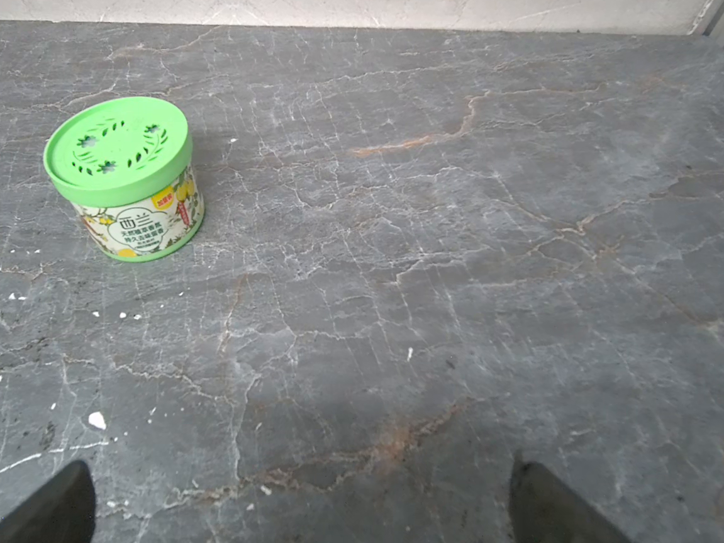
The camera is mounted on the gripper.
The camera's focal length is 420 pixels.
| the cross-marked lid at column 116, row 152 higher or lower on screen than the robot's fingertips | higher |
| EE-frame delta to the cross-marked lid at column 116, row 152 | left: 0.095 m, up: 0.031 m and forward: 0.137 m |
